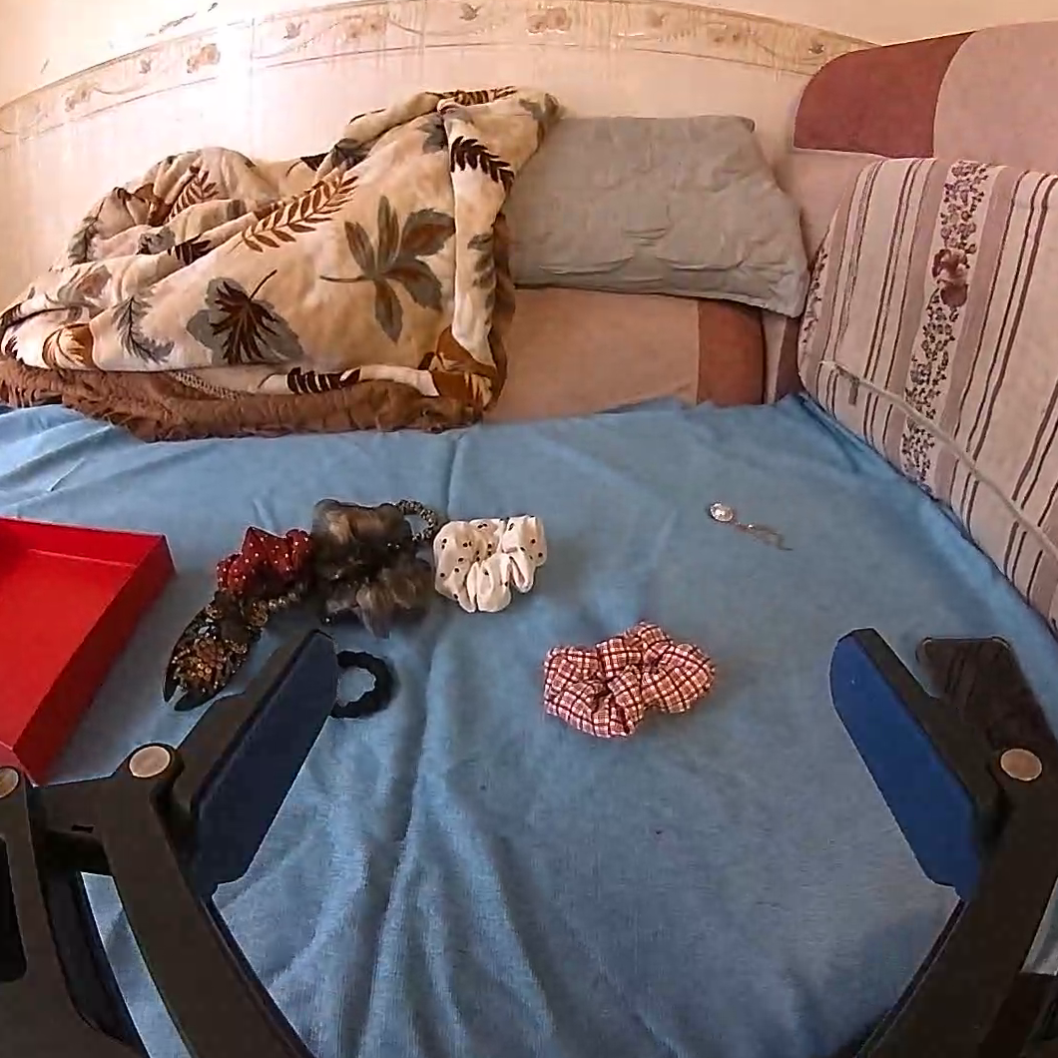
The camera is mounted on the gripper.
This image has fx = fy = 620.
distance the red checked scrunchie @ <603, 691> and the white dotted scrunchie @ <486, 560>
[A] 154 mm
[B] 79 mm
[A] 154 mm
The length of the red checked scrunchie @ <603, 691> is what?
[A] 203 mm
[B] 96 mm
[B] 96 mm
Is it the red checked scrunchie @ <603, 691> or the white dotted scrunchie @ <486, 560> that's closer to the camera?
[A] the red checked scrunchie
[B] the white dotted scrunchie
[A] the red checked scrunchie
